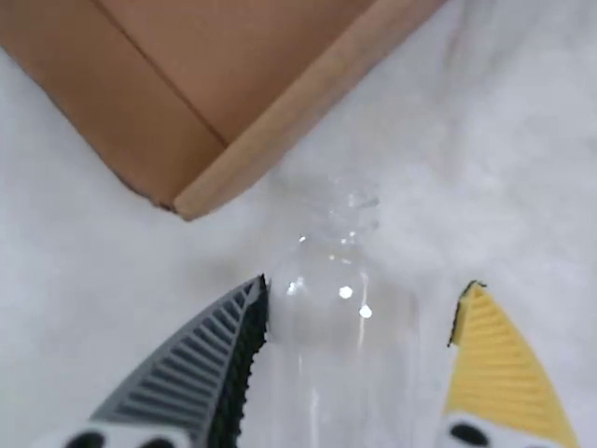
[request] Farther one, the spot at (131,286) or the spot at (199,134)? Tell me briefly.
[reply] The spot at (131,286) is more distant.
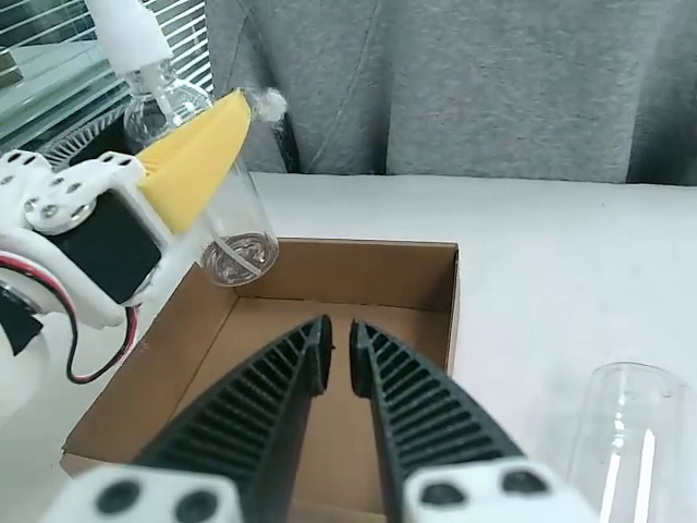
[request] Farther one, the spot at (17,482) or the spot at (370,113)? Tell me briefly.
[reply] The spot at (370,113) is more distant.
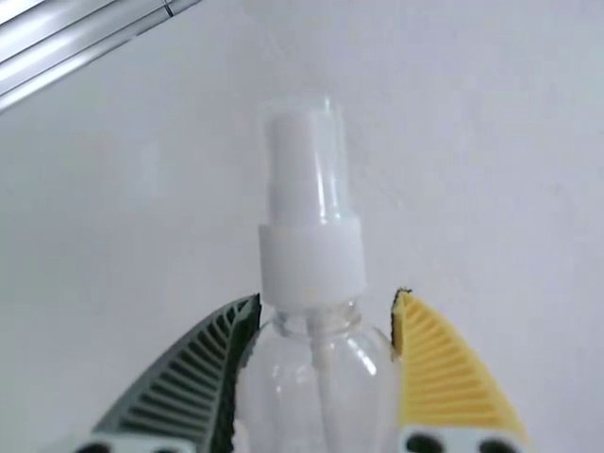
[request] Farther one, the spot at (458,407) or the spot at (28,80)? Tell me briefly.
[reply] The spot at (28,80) is more distant.
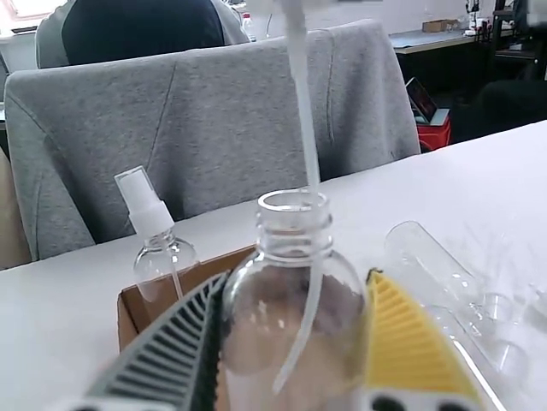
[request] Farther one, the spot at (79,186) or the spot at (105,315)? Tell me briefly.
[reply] The spot at (79,186) is more distant.
